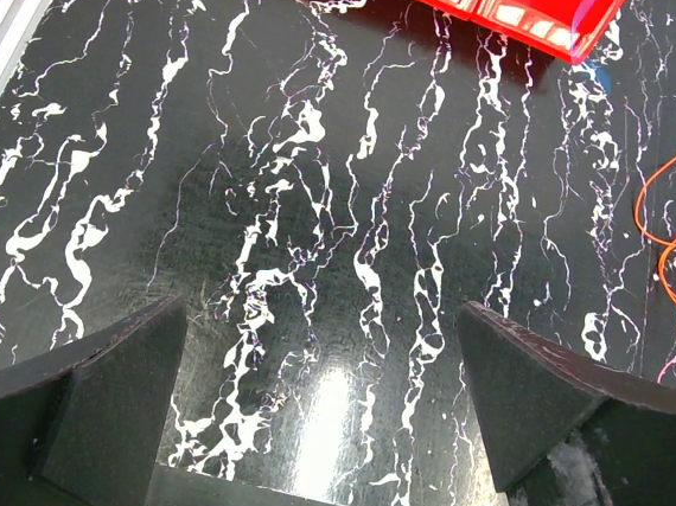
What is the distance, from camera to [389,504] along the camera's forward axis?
1.145 feet

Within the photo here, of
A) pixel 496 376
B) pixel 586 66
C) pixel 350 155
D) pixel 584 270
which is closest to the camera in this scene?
pixel 496 376

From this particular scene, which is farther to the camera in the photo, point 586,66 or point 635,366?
point 586,66

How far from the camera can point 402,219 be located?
0.40 m

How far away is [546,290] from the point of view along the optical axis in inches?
16.49

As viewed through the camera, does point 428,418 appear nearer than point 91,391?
No

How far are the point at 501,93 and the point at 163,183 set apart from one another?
1.085ft

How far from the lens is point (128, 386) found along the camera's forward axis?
0.11 metres

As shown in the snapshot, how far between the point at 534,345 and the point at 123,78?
15.24 inches

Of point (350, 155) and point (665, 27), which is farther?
point (665, 27)

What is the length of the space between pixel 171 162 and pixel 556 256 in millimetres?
350

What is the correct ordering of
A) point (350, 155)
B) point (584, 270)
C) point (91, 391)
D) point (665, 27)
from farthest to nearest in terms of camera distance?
point (665, 27)
point (584, 270)
point (350, 155)
point (91, 391)

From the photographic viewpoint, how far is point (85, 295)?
0.33 m

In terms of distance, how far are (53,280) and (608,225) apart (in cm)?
48.8

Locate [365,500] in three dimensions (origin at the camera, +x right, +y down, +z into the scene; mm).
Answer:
(21, 187, 346)

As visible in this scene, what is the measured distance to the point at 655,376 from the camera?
0.42 metres

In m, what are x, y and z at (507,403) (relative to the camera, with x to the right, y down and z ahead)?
(0.040, 0.036, 0.111)

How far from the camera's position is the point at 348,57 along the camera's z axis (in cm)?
42.8

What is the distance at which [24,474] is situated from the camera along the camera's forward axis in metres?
0.07

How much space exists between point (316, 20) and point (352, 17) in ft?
0.12

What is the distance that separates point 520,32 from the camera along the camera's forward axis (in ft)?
1.44

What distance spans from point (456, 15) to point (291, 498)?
0.44 metres

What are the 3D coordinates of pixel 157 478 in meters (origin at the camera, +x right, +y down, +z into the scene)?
(-0.127, 0.159, 0.320)
